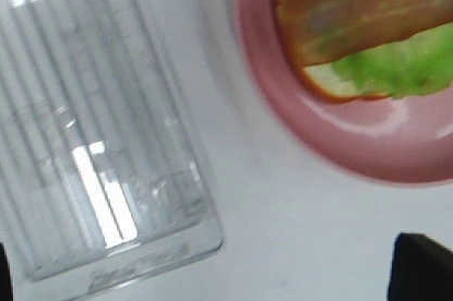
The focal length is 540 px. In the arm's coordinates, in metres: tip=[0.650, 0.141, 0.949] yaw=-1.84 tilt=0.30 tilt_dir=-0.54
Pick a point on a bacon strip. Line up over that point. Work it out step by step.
Bacon strip: at (385, 4)
Where the gripper would land: (162, 157)
Gap right in the picture ≈ 0.125 m
Gap up in the picture ≈ 0.093 m
Picture right, in the arm's axes = (cos(yaw), sin(yaw)) = (cos(-1.84), sin(-1.84)) = (-0.266, -0.964)
Picture up, in the arm's axes = (-sin(yaw), cos(yaw)) = (0.964, -0.266)
Move = gap right * picture right + gap up * picture up = 0.125 * (-0.266, -0.964) + 0.093 * (0.964, -0.266) = (0.056, -0.145) m
Target = tip + move = (0.650, 0.141) + (0.056, -0.145) = (0.706, -0.004) m
Distance to move = sqrt(0.056^2 + (-0.145)^2) = 0.155 m
Already lined up (within 0.02 m)? 0.155 >= 0.02, so no
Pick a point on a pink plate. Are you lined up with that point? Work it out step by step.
Pink plate: at (443, 136)
Where the gripper would land: (162, 157)
Gap right in the picture ≈ 0.178 m
Gap up in the picture ≈ 0.016 m
Picture right, in the arm's axes = (cos(yaw), sin(yaw)) = (cos(-1.84), sin(-1.84)) = (-0.266, -0.964)
Picture up, in the arm's axes = (-sin(yaw), cos(yaw)) = (0.964, -0.266)
Move = gap right * picture right + gap up * picture up = 0.178 * (-0.266, -0.964) + 0.016 * (0.964, -0.266) = (-0.032, -0.176) m
Target = tip + move = (0.650, 0.141) + (-0.032, -0.176) = (0.618, -0.035) m
Distance to move = sqrt((-0.032)^2 + (-0.176)^2) = 0.179 m
Lined up (within 0.02 m)? 0.179 >= 0.02, so no
